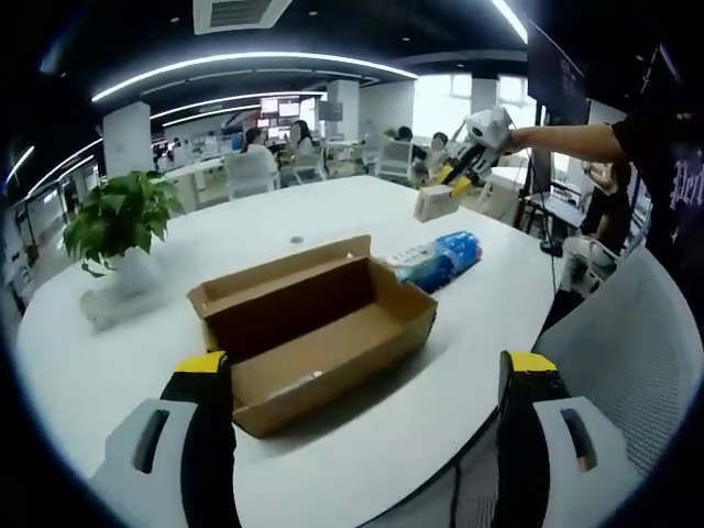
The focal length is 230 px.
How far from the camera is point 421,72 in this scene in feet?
14.747

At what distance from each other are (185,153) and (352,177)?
4.992 metres

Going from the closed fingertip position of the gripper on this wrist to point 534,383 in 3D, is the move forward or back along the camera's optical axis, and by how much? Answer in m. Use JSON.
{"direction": "back", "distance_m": 0.060}

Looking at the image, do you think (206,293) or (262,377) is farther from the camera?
(206,293)

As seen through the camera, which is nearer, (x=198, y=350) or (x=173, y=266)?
(x=198, y=350)

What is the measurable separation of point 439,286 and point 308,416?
13.93 inches

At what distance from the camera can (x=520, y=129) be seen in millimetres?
347

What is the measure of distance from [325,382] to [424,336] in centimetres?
16.8

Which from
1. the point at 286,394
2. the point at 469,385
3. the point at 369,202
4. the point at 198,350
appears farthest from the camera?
the point at 369,202

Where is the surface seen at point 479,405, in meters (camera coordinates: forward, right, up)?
(0.242, 0.161, -0.205)

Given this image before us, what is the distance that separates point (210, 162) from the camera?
9.095ft

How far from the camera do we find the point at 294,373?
292mm

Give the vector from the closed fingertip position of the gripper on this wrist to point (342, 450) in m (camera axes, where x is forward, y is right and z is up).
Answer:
(0.078, -0.020, -0.177)

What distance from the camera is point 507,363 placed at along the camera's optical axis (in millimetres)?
85

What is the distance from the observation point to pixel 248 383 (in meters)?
0.267

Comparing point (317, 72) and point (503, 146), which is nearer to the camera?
point (503, 146)

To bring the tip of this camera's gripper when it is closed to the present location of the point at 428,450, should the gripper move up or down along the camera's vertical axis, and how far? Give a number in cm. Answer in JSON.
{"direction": "down", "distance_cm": 18.2}

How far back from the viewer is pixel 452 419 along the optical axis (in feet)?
0.756

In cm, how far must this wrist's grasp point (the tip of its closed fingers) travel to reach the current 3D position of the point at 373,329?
25.8

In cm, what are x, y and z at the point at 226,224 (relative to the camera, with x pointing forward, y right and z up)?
(73.7, -48.9, 11.2)

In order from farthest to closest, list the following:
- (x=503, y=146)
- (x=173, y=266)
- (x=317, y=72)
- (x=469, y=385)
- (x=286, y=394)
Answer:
(x=317, y=72) > (x=173, y=266) > (x=503, y=146) > (x=469, y=385) > (x=286, y=394)

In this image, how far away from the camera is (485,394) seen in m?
0.256

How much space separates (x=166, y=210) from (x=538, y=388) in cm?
71.4

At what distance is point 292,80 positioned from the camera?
16.242ft

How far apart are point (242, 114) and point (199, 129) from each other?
4.297 feet

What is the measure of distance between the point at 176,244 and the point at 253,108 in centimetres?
661.2

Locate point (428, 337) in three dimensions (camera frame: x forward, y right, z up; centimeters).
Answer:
(33.9, 10.4, -12.7)
